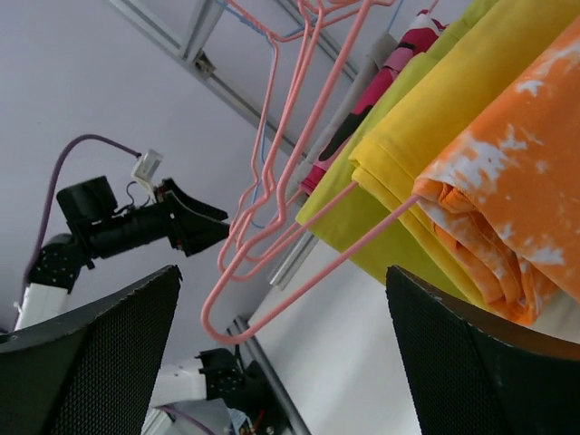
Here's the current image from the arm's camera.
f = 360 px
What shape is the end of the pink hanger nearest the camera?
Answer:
It is a rounded bend, like a narrow U.
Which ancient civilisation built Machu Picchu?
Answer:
The Inca
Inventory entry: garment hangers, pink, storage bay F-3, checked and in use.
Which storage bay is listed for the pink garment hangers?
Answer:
The hangers are listed in storage bay F-3.
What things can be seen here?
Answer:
There are hangers, several pieces of coloured cloth, black and white robot arms, a cable and two dark gripper fingers.
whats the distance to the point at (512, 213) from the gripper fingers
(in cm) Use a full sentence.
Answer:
Right now, the point at (512, 213) is 14.8 cm from the gripper tips.
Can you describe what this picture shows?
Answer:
A wrist or gripper camera looks past two dark fingers at pink hangers and colourful folded fabrics hanging near a pale wall, with black and white robot arms on the left.
